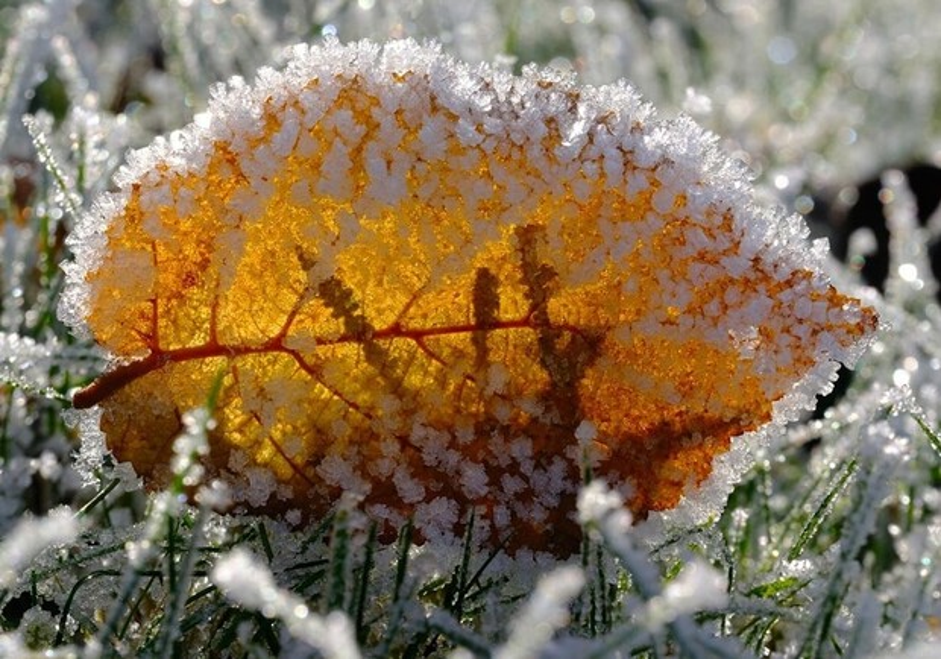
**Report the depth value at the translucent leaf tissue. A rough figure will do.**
approx. 0.14 m

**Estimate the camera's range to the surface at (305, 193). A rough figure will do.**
approx. 0.14 m

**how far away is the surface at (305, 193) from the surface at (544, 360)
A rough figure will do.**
approx. 0.02 m

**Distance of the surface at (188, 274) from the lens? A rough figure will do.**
approx. 0.14 m

